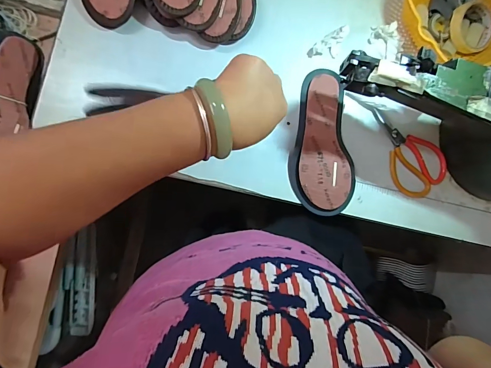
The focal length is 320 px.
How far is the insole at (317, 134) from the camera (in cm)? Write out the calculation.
Edges: (309, 72), (330, 216)
Actual size across the line of sight: about 26.1 cm
Size in pixels = sqrt((330 - 309)^2 + (216 - 72)^2) = 146 px
Distance = focal length * actual size / size in pixels = 320 * 26.1 / 146 = 57.2 cm
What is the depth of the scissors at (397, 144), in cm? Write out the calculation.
Edges: (366, 102), (411, 198)
Actual size across the line of sight: about 19.7 cm
Size in pixels = sqrt((411 - 366)^2 + (198 - 102)^2) = 106 px
Distance = focal length * actual size / size in pixels = 320 * 19.7 / 106 = 59.5 cm
